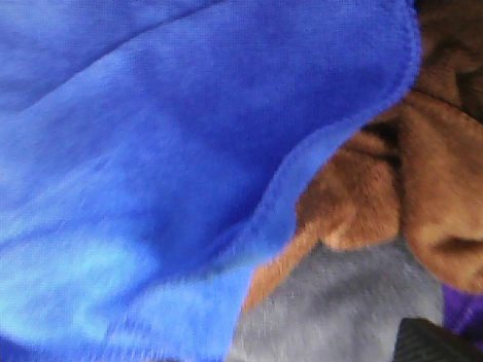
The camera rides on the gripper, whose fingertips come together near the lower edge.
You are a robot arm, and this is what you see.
What is the fingertip distance to the grey cloth at (331,320), in millimetres? Number only.

83

Lining up with the brown cloth at (445,175) — what's the left/right and up/down move for the gripper, in millimetres? Number only. Use signs: + is left and up.

-81, 29

From the camera, how far is the brown cloth at (445,175), in millimetres? Number only.

163

